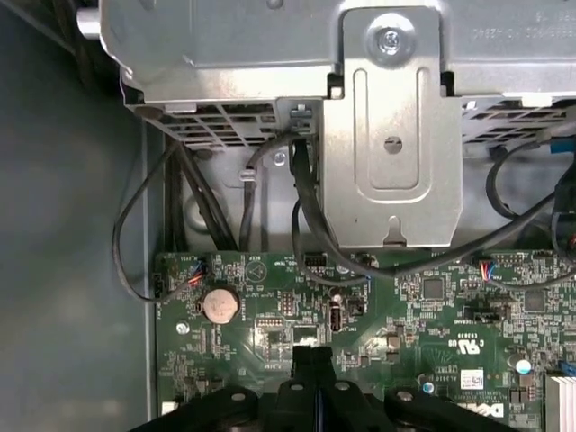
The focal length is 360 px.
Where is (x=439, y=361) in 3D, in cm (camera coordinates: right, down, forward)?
(8.9, 8.2, 20.5)

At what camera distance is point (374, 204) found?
0.408 feet

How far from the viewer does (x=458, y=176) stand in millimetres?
124

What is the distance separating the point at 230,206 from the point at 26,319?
12.9 centimetres

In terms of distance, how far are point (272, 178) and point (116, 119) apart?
0.301 feet

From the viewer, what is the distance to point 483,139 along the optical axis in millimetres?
199

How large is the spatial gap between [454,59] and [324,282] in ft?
0.417

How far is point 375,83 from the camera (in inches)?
4.88

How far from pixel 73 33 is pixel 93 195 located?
0.063 metres

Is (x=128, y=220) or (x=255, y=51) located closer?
(x=255, y=51)

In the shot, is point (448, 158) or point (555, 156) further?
point (555, 156)

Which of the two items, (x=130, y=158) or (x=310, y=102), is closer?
(x=310, y=102)

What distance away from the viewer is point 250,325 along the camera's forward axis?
8.22 inches

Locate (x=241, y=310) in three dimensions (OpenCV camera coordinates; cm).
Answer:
(-2.6, 5.3, 20.9)

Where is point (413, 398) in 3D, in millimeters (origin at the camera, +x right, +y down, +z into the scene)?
(37, 52, 102)

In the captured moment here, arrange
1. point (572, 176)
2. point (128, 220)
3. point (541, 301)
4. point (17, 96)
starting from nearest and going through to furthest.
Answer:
point (17, 96) < point (572, 176) < point (128, 220) < point (541, 301)

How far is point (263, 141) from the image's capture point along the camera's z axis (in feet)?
0.657

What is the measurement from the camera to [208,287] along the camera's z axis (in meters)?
0.209

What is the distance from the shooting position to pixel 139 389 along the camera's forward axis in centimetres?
19.5

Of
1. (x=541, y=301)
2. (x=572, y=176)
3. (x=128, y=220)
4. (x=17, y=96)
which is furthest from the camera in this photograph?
(x=541, y=301)

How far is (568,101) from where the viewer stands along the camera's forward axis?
13.6cm

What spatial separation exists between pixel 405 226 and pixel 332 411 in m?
0.064

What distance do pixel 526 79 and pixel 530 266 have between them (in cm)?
12.3
